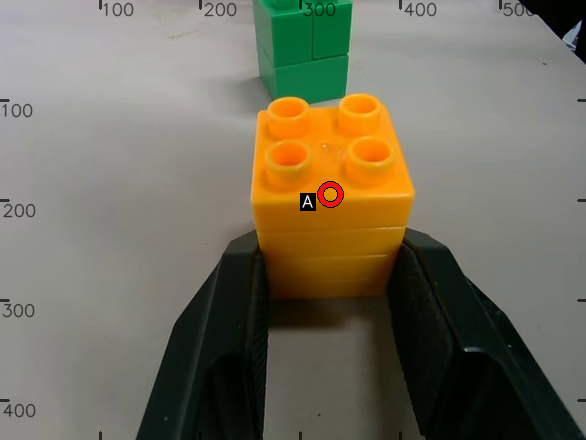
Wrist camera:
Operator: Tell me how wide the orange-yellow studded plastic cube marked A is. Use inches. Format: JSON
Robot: {"answer_in": 1.3}
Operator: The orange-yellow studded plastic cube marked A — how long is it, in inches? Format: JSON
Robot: {"answer_in": 1.9}
